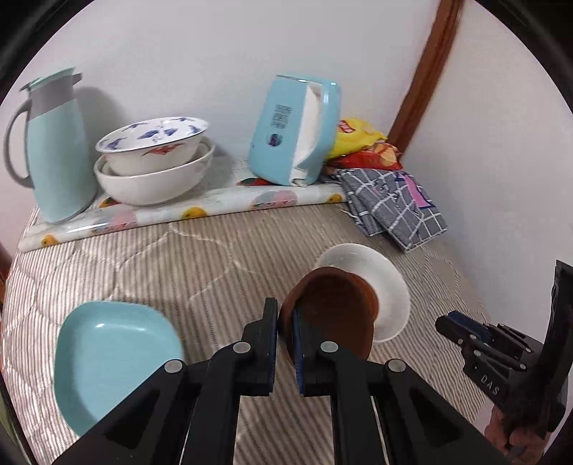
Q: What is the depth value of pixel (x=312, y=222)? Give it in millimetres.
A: About 358 mm.
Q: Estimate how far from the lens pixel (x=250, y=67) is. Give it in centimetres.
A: About 31.1 cm.
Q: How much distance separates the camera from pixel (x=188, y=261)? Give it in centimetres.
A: About 25.3 cm.
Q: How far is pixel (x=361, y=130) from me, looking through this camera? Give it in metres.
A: About 0.436 m.
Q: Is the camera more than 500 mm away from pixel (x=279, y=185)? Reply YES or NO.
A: NO.
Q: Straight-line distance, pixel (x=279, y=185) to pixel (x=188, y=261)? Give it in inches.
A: About 8.7 in.
